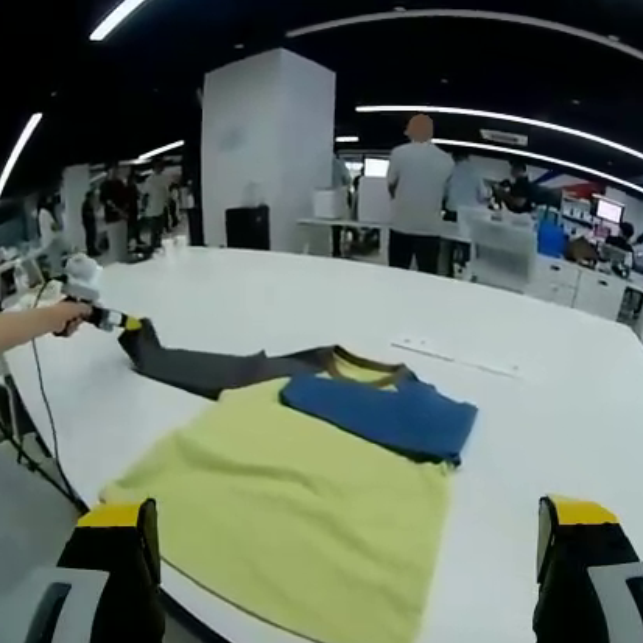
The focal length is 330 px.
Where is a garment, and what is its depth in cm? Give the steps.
Position in the image: (405, 245)
Edges: (387, 248), (438, 256)
Span in pixels = sqrt((438 - 387)^2 + (256 - 248)^2) = 52 px
True span ≈ 34.9 cm
Depth = focal length * true span / span in pixels = 330 * 34.9 / 52 = 221.5 cm
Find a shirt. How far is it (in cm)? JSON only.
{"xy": [419, 170], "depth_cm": 180.1}
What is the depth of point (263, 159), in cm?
256.4
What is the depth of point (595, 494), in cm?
31.3
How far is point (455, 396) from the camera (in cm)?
51.4
